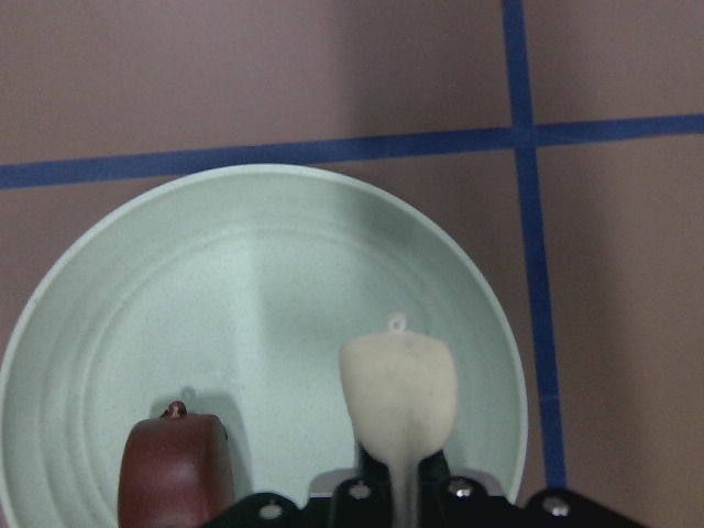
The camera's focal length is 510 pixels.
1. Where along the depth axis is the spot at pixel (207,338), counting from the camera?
0.211 m.
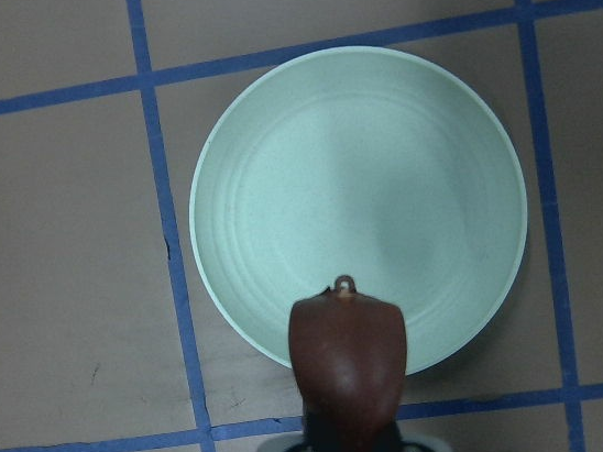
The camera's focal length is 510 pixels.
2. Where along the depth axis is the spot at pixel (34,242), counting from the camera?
0.351 m.
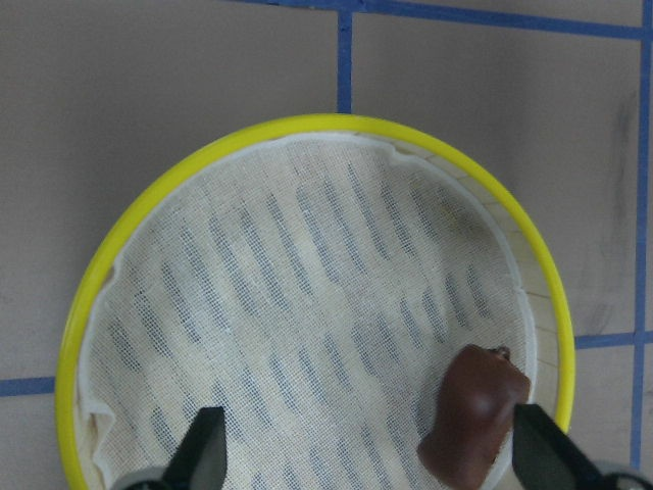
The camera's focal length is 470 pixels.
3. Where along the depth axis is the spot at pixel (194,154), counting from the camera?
0.185 m.
